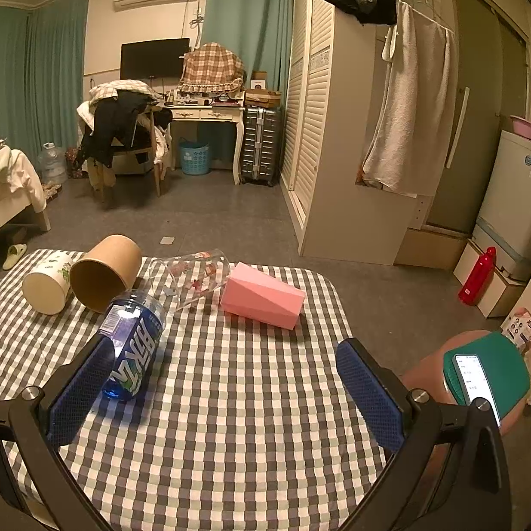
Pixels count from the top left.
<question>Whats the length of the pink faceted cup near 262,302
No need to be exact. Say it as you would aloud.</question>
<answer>ten centimetres</answer>
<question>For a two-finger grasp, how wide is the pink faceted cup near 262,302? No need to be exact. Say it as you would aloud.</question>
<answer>six centimetres</answer>
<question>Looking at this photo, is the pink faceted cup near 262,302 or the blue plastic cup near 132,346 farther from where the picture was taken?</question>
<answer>the pink faceted cup</answer>
